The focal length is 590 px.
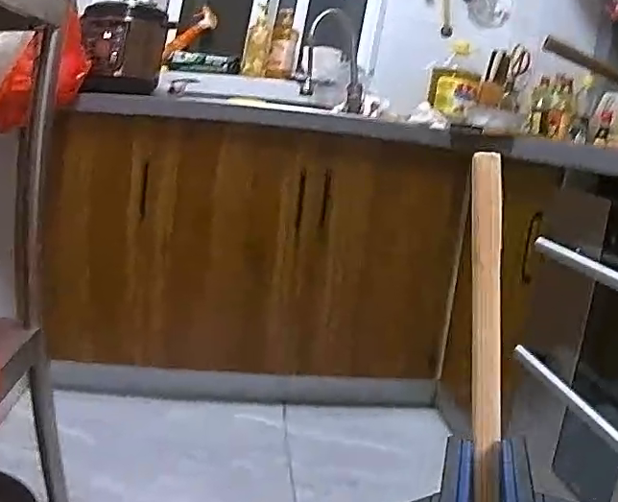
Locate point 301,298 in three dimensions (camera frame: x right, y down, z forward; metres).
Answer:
(-0.020, 0.123, 1.547)

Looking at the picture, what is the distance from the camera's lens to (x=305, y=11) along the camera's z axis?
2047 millimetres

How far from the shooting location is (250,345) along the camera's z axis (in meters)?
1.563

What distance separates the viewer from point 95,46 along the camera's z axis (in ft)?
4.766

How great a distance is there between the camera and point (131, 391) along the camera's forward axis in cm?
156.2

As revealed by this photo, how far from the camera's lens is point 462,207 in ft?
4.992

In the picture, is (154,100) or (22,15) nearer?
(22,15)

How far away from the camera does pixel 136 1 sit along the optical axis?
4.994 feet

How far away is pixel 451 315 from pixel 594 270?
2.538 feet

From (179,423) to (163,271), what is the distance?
15.17 inches

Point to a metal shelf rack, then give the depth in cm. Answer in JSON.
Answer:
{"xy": [37, 221], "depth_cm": 75.6}

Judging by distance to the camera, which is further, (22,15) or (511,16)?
(511,16)

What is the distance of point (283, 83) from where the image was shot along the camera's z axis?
192.8cm

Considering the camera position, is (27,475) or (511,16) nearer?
(27,475)

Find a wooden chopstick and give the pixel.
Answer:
(485, 317)

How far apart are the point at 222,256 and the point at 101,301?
1.163ft

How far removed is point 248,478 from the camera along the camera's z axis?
49.61 inches

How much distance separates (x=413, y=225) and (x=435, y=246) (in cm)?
8.4

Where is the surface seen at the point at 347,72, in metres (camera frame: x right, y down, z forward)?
(0.105, -0.584, 1.890)
